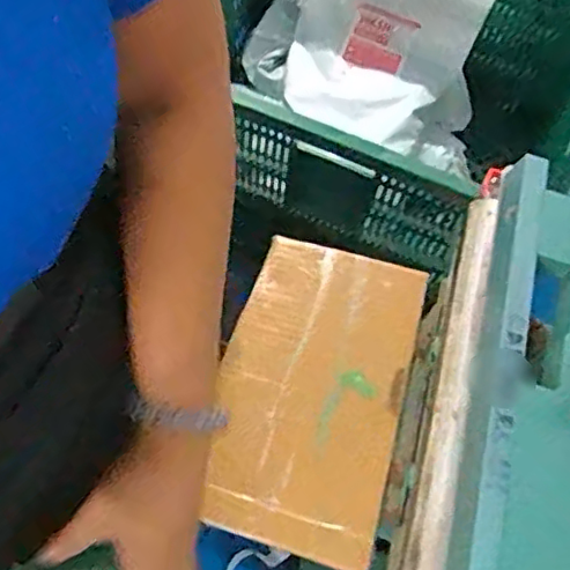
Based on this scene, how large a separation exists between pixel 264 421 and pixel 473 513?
0.234 meters

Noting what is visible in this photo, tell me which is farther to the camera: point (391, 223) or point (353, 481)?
point (391, 223)

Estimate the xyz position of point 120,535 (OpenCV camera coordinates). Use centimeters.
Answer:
(-9.8, 14.8, 40.5)

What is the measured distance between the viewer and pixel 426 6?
0.955 metres

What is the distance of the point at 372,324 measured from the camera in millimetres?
665

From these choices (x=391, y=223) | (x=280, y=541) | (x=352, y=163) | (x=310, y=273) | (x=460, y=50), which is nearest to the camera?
(x=280, y=541)

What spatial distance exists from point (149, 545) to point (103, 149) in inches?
10.32

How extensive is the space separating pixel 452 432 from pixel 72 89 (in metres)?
0.387

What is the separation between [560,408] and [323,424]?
227 millimetres

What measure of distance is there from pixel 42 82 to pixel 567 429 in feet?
1.274

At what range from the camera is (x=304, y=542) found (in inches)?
23.78

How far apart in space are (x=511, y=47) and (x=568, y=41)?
10.0cm

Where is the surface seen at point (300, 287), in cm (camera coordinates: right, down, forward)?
(1.3, 0.1, 67.5)

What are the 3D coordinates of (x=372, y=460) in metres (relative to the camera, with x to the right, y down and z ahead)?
(0.075, 0.153, 0.622)

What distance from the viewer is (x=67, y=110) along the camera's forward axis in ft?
0.799

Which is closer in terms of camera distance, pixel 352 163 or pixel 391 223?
pixel 352 163

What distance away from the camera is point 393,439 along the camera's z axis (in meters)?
0.617

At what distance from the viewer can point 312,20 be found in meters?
0.976

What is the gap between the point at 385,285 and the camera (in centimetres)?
67.1

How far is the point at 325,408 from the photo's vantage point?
0.642 m

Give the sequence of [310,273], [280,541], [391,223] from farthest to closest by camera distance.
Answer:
1. [391,223]
2. [310,273]
3. [280,541]

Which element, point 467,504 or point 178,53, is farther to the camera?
point 467,504

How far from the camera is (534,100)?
0.994 metres
